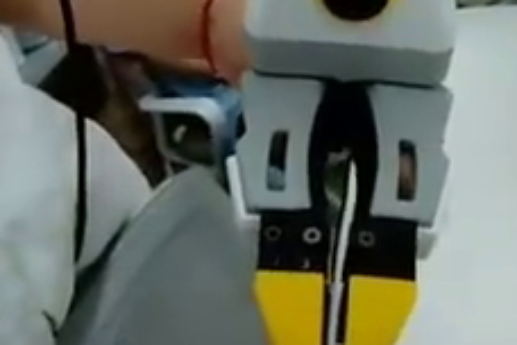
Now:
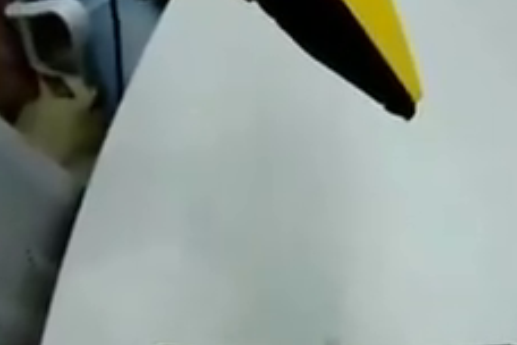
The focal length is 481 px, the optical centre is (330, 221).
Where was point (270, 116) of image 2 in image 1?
[453, 245]
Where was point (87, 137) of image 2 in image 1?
hidden
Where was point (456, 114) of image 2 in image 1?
out of view
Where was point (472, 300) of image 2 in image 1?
out of view
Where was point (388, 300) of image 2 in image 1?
out of view
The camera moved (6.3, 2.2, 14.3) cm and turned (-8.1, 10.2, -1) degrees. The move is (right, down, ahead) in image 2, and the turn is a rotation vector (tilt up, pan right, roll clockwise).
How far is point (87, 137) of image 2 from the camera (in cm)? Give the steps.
In image 1: hidden, so can't triangulate
Estimated depth ≈ 113.9 cm
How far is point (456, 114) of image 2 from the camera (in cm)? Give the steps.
In image 1: out of view, so can't triangulate
Estimated depth ≈ 24.5 cm
